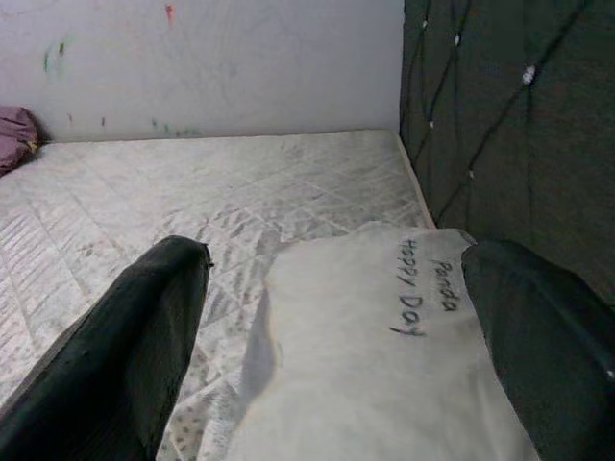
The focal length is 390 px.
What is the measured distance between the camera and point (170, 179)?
1.072m

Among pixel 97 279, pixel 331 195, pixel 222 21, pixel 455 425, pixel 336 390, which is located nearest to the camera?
pixel 455 425

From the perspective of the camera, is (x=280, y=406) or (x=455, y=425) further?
(x=280, y=406)

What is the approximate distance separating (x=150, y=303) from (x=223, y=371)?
523 mm

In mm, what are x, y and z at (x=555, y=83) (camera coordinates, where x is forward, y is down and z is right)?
(356, -131, 226)

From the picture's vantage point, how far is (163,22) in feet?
3.840

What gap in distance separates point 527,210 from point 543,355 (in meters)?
0.390

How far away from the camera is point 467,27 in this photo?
0.578 metres

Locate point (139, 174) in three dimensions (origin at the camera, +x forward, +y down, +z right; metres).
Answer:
(1.112, -0.150, -0.475)

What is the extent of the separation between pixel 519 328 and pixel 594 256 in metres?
0.290

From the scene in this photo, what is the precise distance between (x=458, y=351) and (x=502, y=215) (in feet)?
0.692

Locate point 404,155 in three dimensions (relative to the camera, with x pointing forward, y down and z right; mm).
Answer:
(1078, -198, 265)

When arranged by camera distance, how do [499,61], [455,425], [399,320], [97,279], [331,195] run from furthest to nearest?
[331,195] > [97,279] > [499,61] > [399,320] > [455,425]

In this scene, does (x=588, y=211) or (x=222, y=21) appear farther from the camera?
(x=222, y=21)

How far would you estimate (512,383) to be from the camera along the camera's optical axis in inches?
3.33

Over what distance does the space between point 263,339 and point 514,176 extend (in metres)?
0.336

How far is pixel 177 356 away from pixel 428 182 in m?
0.826

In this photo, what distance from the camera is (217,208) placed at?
3.017 feet

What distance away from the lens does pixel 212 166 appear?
1.118 metres

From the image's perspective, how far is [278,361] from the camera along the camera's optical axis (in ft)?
1.263

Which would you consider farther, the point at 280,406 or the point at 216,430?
the point at 216,430

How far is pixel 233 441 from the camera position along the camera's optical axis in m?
0.354

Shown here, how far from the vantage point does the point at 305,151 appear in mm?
1156
